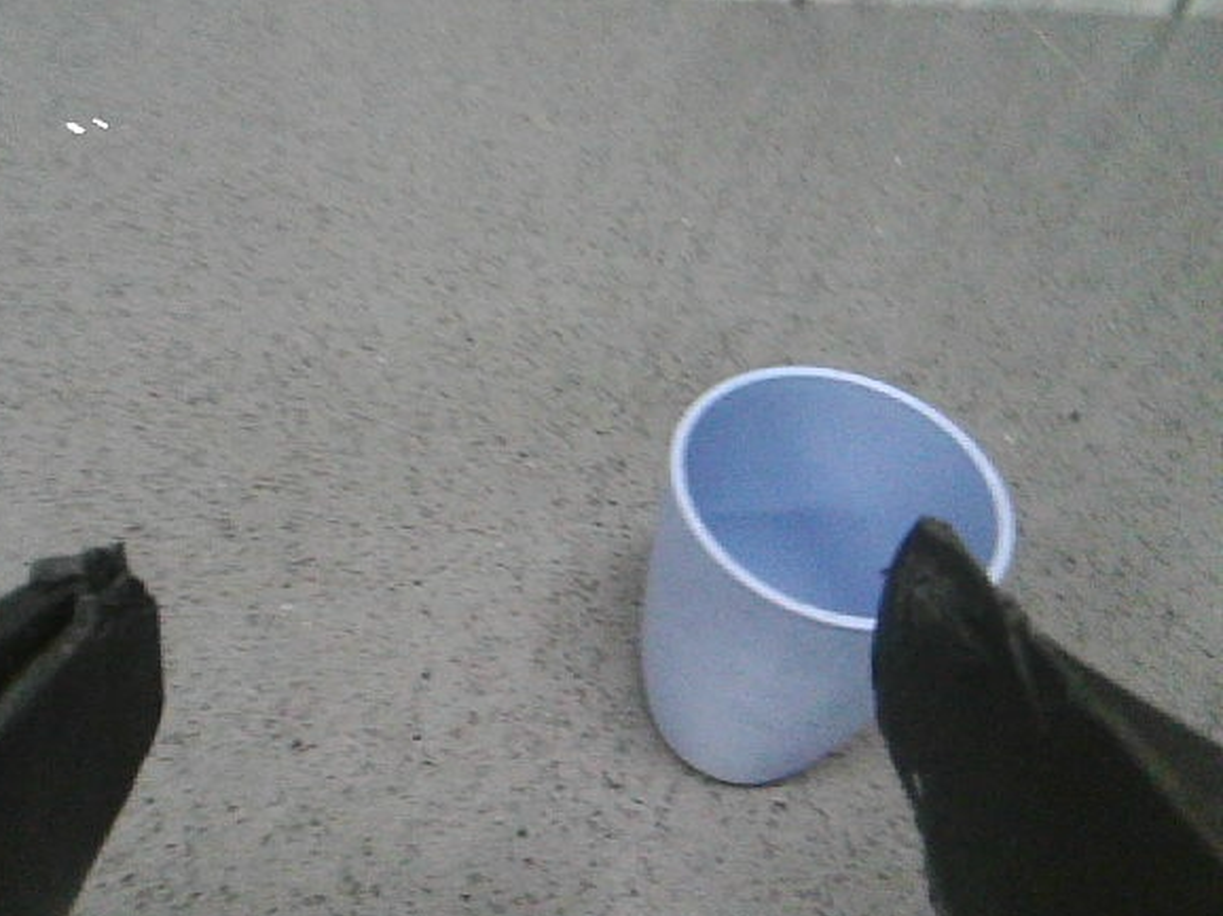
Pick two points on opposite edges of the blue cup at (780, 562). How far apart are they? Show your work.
True span ≈ 11.2 cm
Opposite edges: (648, 703), (928, 405)
Apparent span = √((928 − 648)² + (703 − 405)²) = 409 px
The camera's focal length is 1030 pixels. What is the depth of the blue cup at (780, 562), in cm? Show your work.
Distance from the camera = focal length × true span ÷ apparent span = 1030 × 11.2 ÷ 409 = 28.2 cm
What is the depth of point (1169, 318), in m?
0.473
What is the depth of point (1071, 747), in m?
0.077
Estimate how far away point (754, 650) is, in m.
0.231
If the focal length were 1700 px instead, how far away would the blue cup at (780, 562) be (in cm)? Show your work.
Distance from the camera = focal length × true span ÷ apparent span = 1700 × 11.2 ÷ 409 = 46.6 cm
